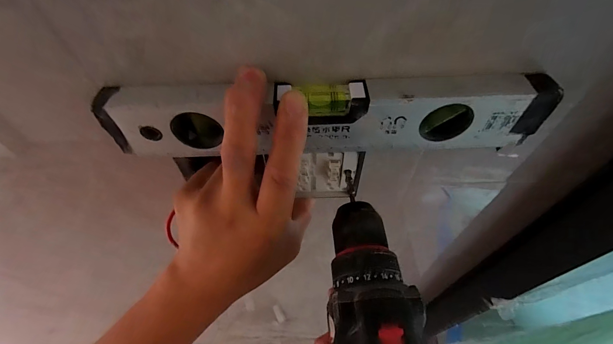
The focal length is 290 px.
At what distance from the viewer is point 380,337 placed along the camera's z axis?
162mm

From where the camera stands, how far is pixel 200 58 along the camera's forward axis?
178 millimetres

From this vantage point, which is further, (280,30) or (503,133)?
(503,133)

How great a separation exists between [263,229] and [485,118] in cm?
16.4

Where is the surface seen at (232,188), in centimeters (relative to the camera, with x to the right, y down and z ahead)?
(-4.7, 1.1, 18.5)

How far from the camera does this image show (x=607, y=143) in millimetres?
270

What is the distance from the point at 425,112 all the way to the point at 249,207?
13.0cm

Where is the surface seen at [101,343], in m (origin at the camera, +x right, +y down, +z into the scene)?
(-0.162, 0.136, 0.231)

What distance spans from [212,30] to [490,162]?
0.586 m

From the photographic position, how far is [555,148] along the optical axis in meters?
0.324

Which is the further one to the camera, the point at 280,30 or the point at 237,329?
the point at 237,329

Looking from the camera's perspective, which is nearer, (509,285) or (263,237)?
(263,237)

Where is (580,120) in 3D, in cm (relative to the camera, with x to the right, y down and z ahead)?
(27.7, -5.2, 29.6)

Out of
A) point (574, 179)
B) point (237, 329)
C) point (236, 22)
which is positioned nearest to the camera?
point (236, 22)

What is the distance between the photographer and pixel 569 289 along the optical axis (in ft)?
4.306

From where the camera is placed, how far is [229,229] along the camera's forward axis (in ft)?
0.639

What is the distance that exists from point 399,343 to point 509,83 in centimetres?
17.0

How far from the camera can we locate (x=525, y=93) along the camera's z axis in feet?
0.588

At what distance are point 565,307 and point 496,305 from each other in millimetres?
1286

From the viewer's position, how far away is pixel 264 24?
0.171m

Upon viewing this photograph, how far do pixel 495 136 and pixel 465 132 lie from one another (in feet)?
0.078

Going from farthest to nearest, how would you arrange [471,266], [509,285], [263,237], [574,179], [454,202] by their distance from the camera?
[454,202] → [471,266] → [509,285] → [574,179] → [263,237]

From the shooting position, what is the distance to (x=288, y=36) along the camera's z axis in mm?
178
